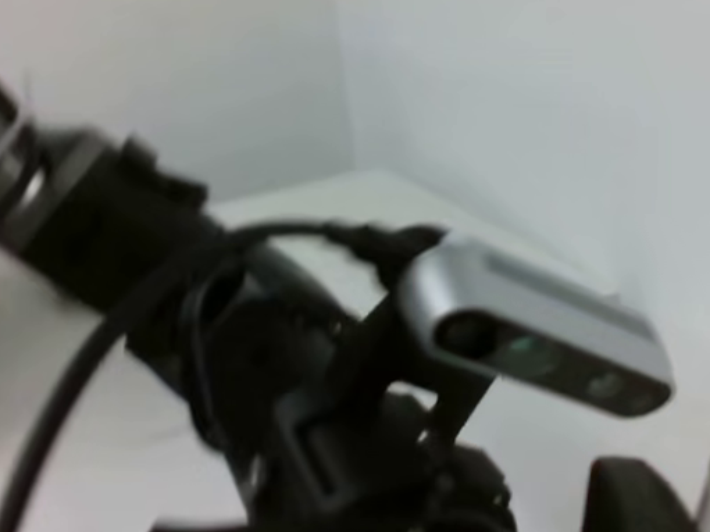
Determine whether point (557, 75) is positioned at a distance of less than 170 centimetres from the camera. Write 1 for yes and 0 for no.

1

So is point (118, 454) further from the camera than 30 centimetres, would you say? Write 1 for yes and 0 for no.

1

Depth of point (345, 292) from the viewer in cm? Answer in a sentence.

It's 89.5 centimetres away.

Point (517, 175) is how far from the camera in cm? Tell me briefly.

Looks like 96.6 centimetres.

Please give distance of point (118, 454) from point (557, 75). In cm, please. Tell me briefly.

Straight line: 54.1 centimetres.

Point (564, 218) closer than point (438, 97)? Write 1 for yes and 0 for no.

1

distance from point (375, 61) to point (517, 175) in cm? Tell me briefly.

Looks like 40.2 centimetres.

